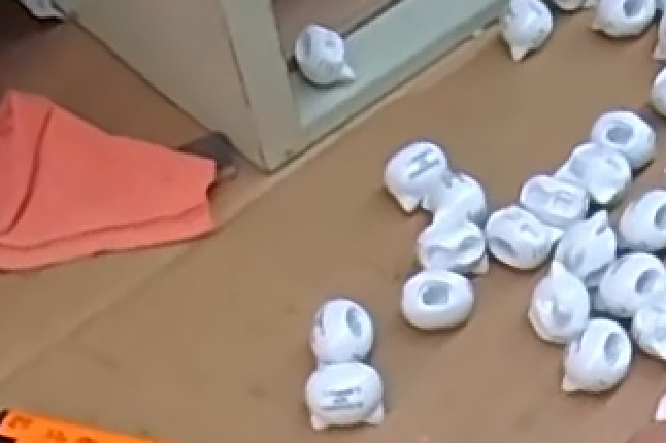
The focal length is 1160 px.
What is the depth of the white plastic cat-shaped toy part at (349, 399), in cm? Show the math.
Edges: (304, 395), (384, 395)
Physical span ≈ 2.8 cm
Span in pixels = 384 − 304 = 80 px
Depth = focal length × physical span ÷ span in pixels = 1160 × 2.8 ÷ 80 = 40.6 cm
